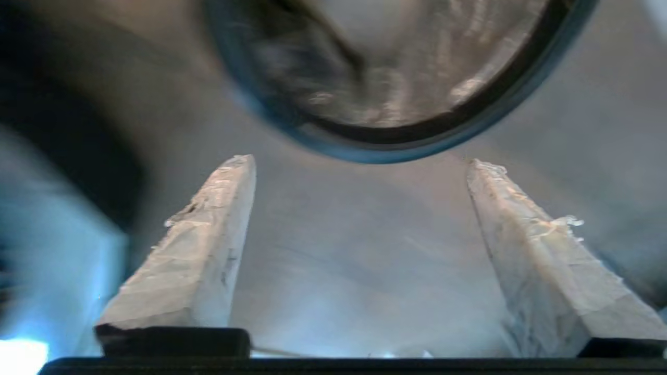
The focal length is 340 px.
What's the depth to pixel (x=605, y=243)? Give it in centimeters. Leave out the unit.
92.1
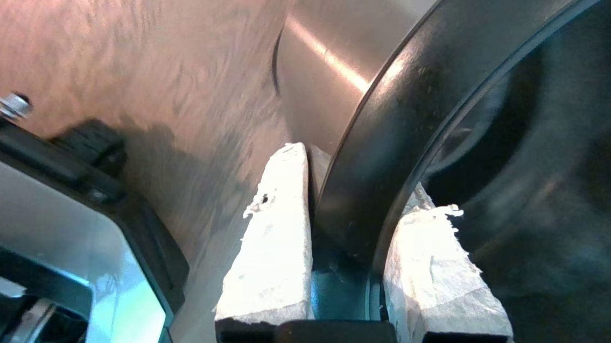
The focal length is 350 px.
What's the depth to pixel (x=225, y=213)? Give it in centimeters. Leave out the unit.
64.7
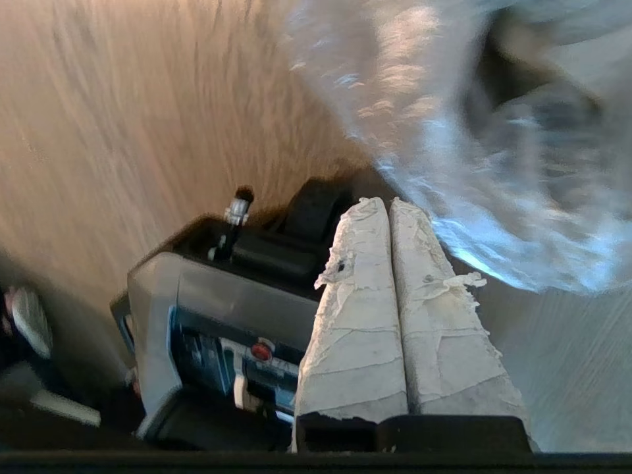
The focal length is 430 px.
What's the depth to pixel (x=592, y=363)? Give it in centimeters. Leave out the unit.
64.9
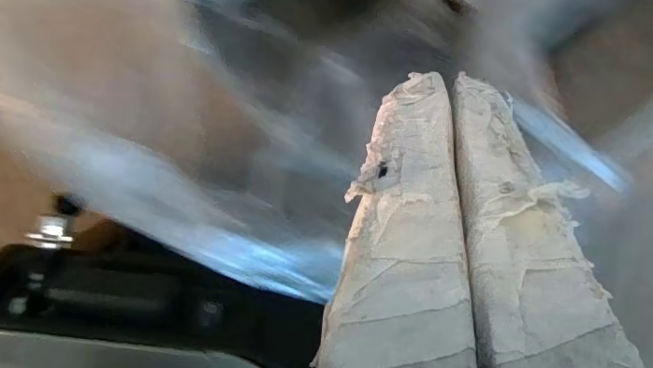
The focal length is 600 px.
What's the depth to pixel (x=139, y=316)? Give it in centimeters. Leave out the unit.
46.0
